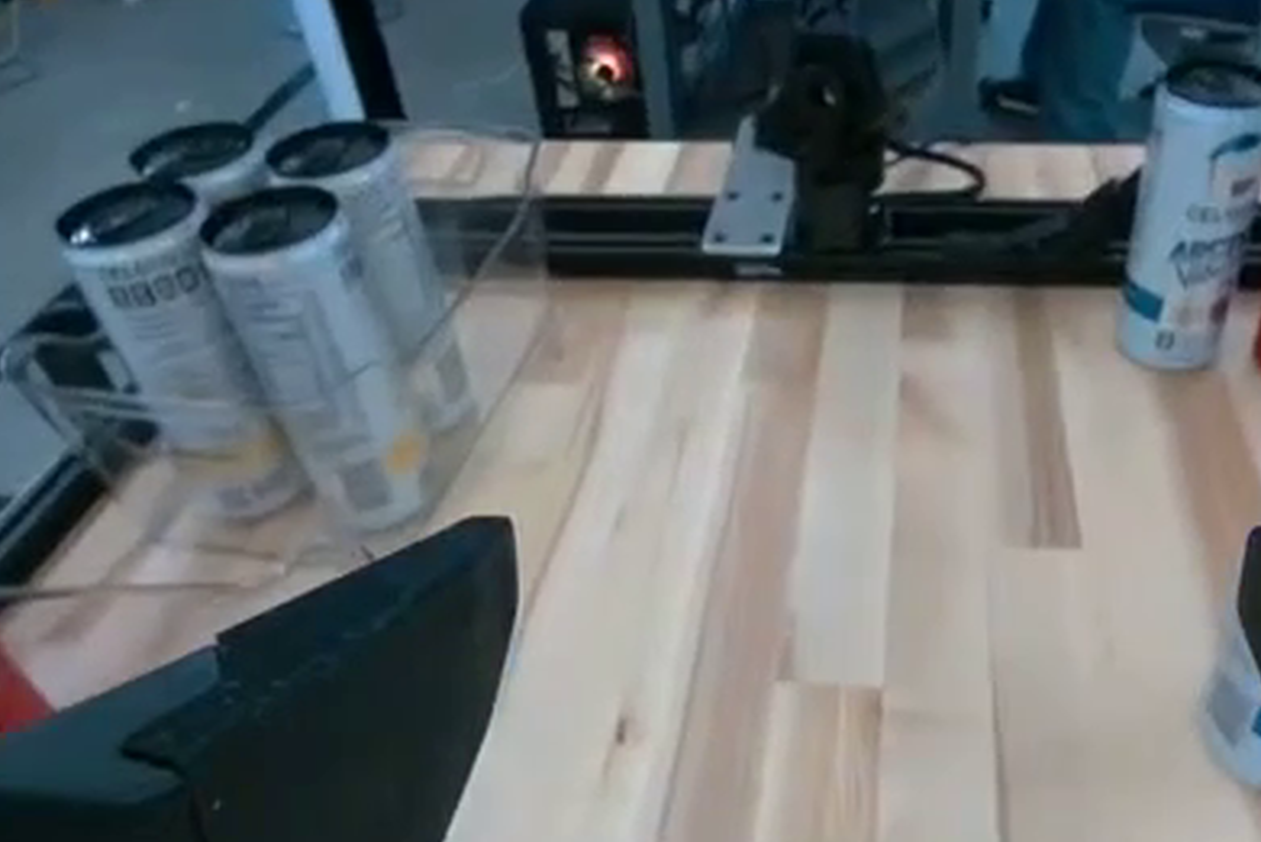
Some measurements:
To push the silver can located at (1220,104) away from the silver-grey can located at (282,253), should I put my hand on the left or right side of the silver can located at (1220,104), as seen from the camera? -> left
In the camera's view, should the gripper head right or left to get from the silver can located at (1220,104) to the silver-grey can located at (282,253)? -> left
If a banner gradually covered the image from the top down, which of the silver can located at (1220,104) or the silver-grey can located at (282,253) would be hidden first? -> the silver can
